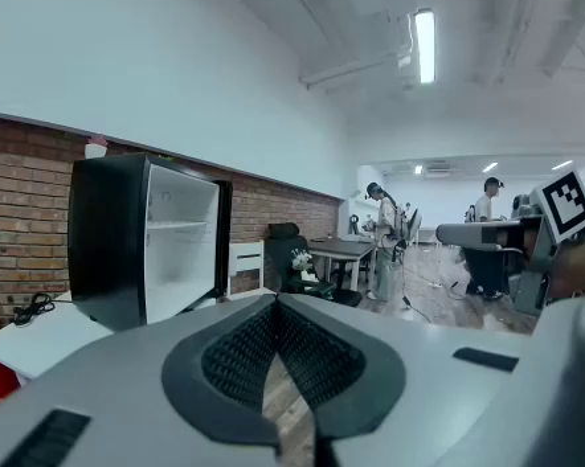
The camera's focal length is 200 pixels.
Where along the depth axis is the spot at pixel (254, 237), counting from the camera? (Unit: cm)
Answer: 180.3
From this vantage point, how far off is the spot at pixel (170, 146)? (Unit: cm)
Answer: 89.3
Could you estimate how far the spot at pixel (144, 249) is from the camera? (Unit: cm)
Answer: 39.1
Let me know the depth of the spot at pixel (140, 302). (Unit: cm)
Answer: 39.1
